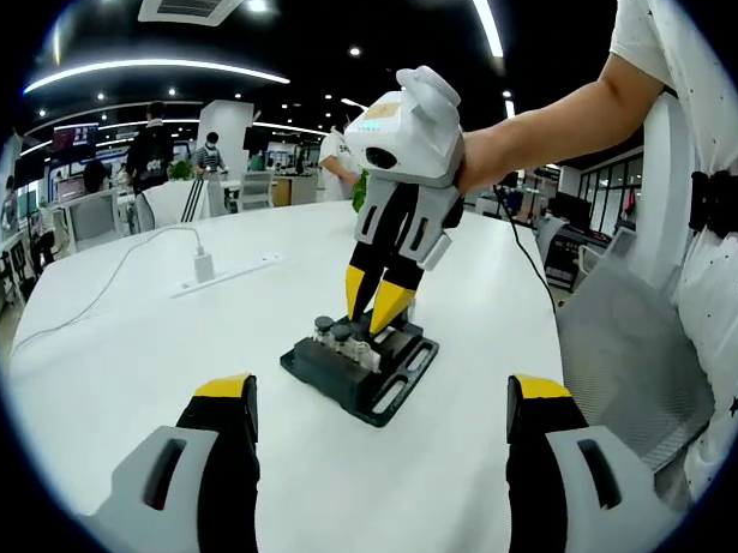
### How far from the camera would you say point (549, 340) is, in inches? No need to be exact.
That's 13 inches.

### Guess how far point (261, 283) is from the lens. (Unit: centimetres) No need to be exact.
Its depth is about 44 centimetres.

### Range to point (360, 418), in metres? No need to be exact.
It's roughly 0.21 metres from the lens.

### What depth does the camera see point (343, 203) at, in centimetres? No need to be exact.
156 centimetres, roughly.

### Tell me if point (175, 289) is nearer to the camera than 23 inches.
Yes

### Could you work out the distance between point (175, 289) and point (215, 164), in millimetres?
About 4425 millimetres.

